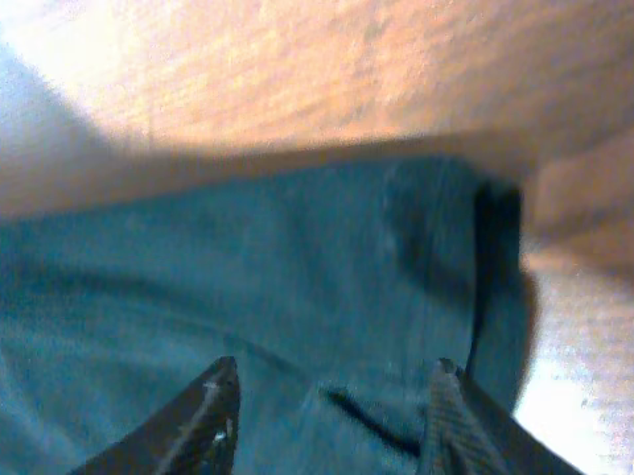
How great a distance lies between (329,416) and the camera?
178mm

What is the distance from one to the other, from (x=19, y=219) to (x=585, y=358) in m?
0.372

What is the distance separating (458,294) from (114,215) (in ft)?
0.648

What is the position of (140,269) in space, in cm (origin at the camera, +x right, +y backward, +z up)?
(-9.4, -23.4, -1.7)

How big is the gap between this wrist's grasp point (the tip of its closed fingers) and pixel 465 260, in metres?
0.078

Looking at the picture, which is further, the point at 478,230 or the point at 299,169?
the point at 299,169

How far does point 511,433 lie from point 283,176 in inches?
5.93

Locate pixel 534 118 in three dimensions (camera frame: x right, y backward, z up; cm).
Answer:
(7.3, -14.0, 4.0)

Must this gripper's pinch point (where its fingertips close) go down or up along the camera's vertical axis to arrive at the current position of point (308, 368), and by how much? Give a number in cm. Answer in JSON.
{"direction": "down", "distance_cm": 2.1}

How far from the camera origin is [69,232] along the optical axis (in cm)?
27.0

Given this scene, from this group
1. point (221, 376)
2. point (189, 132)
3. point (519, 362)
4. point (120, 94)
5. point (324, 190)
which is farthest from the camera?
point (120, 94)

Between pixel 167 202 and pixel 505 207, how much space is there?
170 mm

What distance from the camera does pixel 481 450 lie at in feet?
0.204

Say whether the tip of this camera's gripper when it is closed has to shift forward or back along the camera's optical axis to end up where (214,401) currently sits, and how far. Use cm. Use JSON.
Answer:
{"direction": "back", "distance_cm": 1.8}

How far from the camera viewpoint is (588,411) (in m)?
0.132

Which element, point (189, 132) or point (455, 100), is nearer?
point (455, 100)

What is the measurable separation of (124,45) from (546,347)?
27.2 centimetres

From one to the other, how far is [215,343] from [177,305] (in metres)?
0.030

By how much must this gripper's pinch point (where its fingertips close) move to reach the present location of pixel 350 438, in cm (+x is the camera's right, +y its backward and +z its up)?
(1.0, -7.9, -4.8)

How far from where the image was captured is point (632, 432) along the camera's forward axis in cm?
12.5

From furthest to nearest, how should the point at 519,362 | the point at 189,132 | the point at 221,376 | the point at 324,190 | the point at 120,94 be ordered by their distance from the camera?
the point at 120,94
the point at 189,132
the point at 324,190
the point at 519,362
the point at 221,376

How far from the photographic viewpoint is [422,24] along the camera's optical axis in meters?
0.161

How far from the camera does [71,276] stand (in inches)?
10.50

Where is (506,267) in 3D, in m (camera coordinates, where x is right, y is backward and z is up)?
(0.065, -0.144, -0.010)

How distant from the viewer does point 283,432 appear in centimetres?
19.0

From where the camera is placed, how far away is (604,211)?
0.129m

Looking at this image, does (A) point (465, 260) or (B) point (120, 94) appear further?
(B) point (120, 94)
